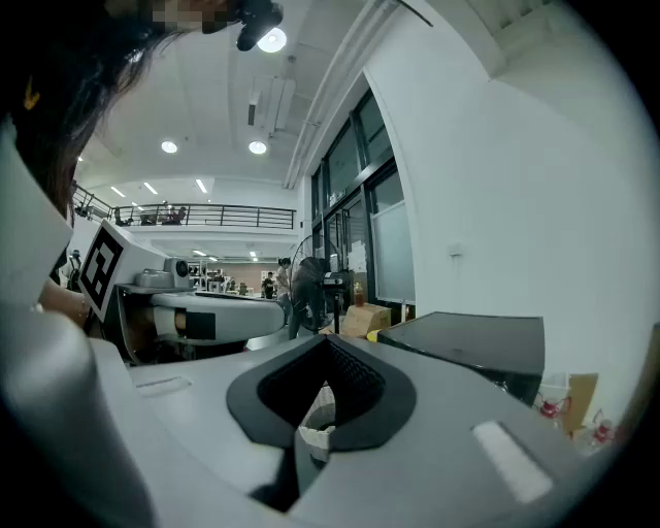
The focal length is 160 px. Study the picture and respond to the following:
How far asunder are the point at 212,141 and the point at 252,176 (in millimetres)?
1919

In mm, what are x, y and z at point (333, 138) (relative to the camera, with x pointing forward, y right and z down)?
(3386, 145, -3095)

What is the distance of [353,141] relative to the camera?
282.5 centimetres

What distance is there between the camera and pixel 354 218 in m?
2.751

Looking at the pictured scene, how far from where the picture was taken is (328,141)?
11.378ft

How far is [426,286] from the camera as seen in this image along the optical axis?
113.8cm

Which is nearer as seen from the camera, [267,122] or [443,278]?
[443,278]

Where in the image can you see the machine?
(474, 345)

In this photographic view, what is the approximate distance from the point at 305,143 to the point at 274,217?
2.681 meters

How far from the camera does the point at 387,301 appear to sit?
2013 mm

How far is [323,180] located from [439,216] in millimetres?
3628

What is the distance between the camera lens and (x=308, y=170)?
4566 millimetres

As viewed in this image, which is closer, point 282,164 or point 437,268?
point 437,268

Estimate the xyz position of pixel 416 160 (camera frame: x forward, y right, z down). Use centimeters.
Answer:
(115.9, 79.7, -90.3)

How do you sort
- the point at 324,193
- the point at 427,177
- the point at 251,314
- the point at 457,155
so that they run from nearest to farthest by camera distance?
the point at 251,314
the point at 457,155
the point at 427,177
the point at 324,193

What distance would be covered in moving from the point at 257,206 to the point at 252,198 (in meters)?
0.386

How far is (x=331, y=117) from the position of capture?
2.786 metres

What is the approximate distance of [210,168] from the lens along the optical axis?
4.336 meters
